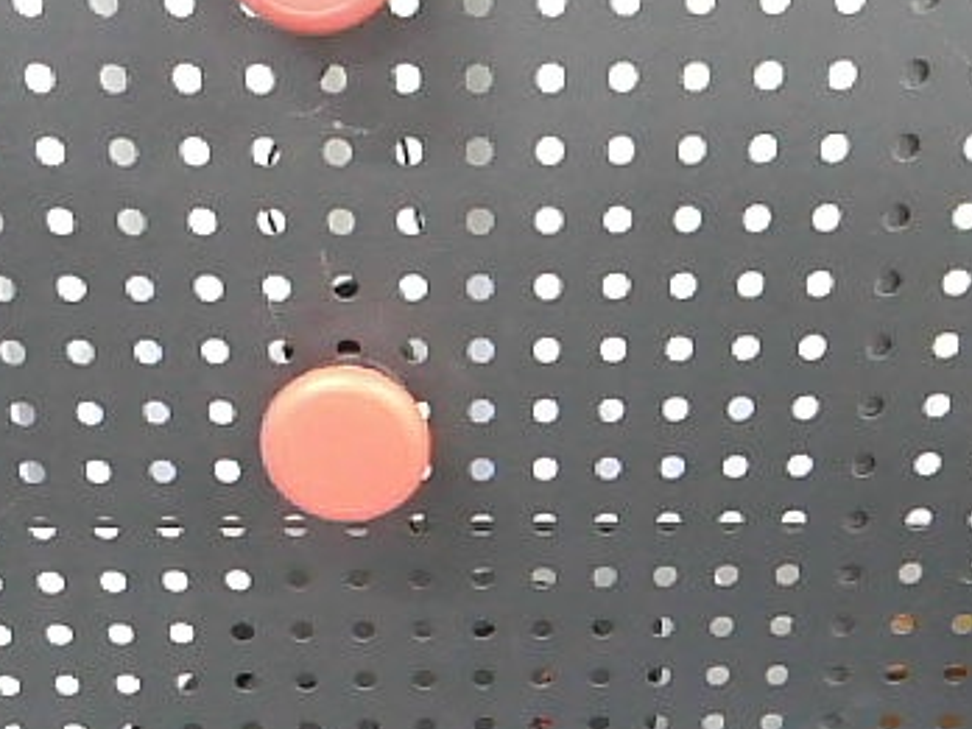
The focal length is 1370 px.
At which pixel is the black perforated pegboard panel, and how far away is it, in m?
(317, 501), 0.319 m
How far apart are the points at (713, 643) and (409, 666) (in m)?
0.081
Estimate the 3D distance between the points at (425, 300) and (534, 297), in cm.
2.6
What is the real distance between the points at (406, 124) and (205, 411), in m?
0.085
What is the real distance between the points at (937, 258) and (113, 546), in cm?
21.3
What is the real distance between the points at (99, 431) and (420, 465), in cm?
8.2
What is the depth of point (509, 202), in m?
0.311
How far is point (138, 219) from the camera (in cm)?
31.0
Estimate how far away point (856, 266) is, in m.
0.318
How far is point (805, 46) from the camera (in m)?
0.298
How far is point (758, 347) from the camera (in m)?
0.325
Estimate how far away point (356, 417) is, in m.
0.309
